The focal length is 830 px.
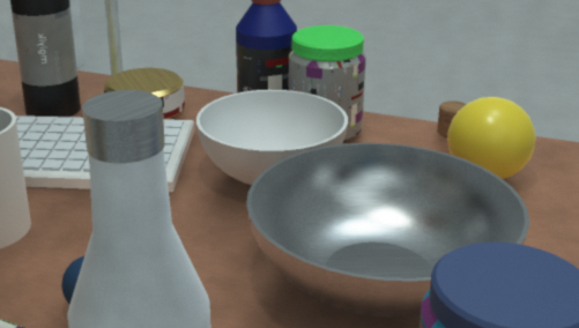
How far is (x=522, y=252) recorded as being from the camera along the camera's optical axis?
1.322 feet

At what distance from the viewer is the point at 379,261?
2.046 feet

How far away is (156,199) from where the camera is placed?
12.30 inches

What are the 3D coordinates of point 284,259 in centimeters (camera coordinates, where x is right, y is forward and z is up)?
(-0.3, 53.1, -6.1)

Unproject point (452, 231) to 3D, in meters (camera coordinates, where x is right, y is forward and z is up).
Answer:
(0.122, 0.640, -0.051)

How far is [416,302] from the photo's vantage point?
515 mm

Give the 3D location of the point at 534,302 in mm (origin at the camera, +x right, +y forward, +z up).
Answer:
(104, 368, -59)

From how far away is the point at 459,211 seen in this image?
0.645 metres

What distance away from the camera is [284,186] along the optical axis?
644mm

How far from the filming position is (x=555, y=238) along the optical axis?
0.665m

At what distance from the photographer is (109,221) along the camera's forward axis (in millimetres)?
311

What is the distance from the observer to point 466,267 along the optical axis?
390 millimetres
